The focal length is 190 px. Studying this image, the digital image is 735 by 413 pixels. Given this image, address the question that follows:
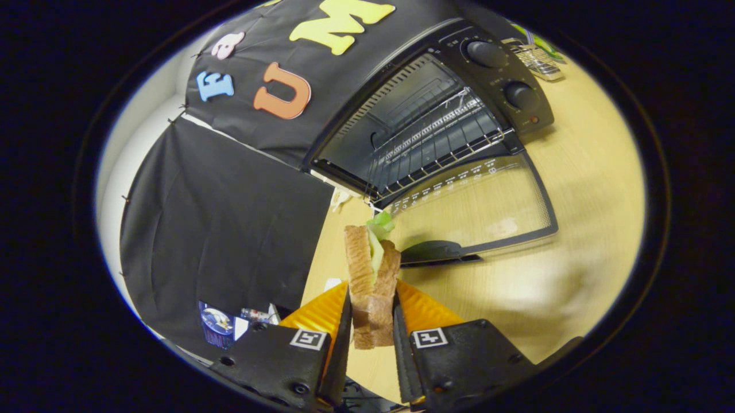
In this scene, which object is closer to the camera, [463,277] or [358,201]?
[463,277]

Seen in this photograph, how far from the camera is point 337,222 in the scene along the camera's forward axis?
0.578 metres

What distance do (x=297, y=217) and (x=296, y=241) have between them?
167mm

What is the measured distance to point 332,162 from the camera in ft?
0.926

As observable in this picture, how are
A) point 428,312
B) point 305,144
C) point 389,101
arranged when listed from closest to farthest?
point 428,312 → point 389,101 → point 305,144

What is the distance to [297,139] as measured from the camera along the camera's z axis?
799mm

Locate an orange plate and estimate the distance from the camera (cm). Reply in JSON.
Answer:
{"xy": [425, 310], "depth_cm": 9.4}

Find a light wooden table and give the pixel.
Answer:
(575, 230)

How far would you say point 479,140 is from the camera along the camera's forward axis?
0.600ft

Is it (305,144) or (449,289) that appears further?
(305,144)

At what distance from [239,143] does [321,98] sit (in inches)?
25.24

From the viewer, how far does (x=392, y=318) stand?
9.9cm

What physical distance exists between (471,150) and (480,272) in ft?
0.542

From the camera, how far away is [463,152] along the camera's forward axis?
206 millimetres

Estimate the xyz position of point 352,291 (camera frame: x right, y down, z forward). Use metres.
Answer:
(-0.012, 0.056, 0.109)

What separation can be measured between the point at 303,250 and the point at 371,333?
3.543 ft

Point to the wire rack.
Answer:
[436, 143]

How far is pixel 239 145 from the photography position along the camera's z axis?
0.840 meters

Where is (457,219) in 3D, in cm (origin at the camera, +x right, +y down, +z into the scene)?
(11.2, 0.9, 22.9)

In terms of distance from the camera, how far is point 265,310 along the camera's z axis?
927 mm

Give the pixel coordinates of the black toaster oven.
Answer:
(436, 109)
